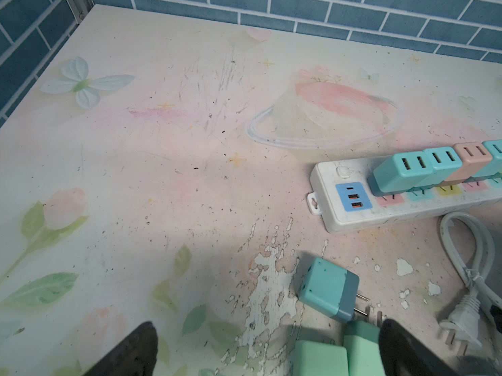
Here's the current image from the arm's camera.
Question: In terms of the image's left and right, which way does the long white plastic power strip located at x=440, y=200 go to reach the teal plastic plug block located at x=329, y=284? Answer in JSON.
Answer: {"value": "left"}

Question: Is the width of the teal plastic plug block located at x=329, y=284 small enough for fingers that open to 1.1 inches? Answer in JSON.
Answer: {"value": false}

Question: Against the long white plastic power strip located at x=440, y=200, is the teal plastic plug block located at x=329, y=284 down or up in the picture? Answer in JSON.
Answer: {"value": "down"}

